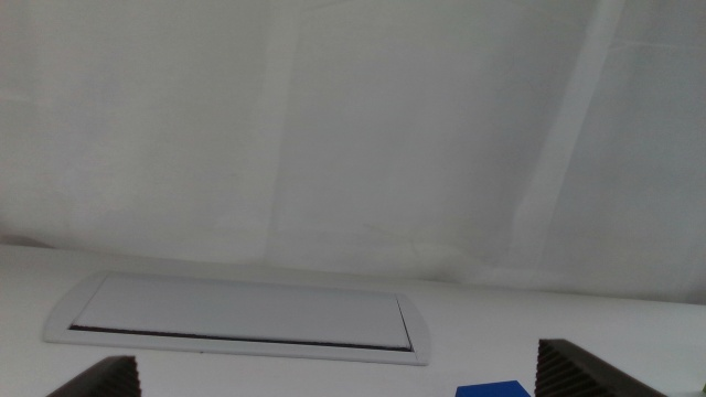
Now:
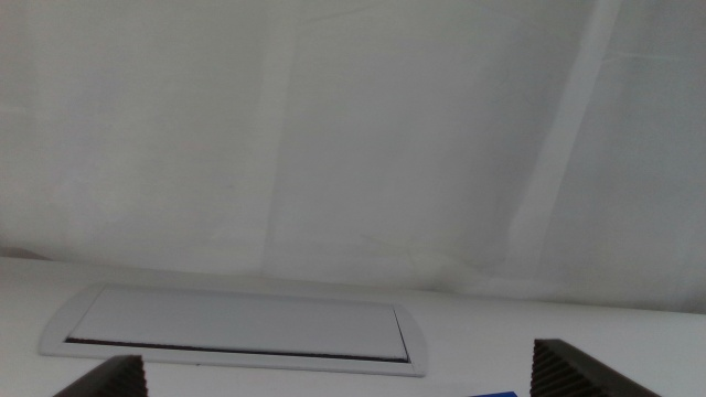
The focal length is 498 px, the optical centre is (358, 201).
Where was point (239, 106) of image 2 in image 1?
[242, 94]
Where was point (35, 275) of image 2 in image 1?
[39, 263]
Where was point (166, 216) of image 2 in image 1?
[169, 205]
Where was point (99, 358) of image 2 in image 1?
[101, 347]
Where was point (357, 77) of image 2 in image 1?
[362, 65]
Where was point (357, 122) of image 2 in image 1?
[361, 111]
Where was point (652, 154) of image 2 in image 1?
[658, 144]
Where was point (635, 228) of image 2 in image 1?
[640, 219]
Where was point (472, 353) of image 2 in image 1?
[475, 342]
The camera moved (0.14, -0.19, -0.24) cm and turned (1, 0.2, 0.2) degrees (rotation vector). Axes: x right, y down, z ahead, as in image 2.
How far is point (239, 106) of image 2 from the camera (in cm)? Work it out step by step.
In image 1: (242, 94)
Lens distortion: small
Corrected for the turn = (242, 94) rotated by (-1, -0.2, -0.2) degrees = (240, 103)
Parallax in y = 103 - 106 = -3 px, too small to triangulate
Estimated depth: about 48.9 cm
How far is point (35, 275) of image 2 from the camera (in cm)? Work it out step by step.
In image 1: (39, 263)
Lens distortion: small
Corrected for the turn = (39, 263) rotated by (-1, -0.2, -0.2) degrees = (36, 273)
Parallax in y = 273 - 275 = -2 px, too small to triangulate
Estimated depth: about 50.6 cm
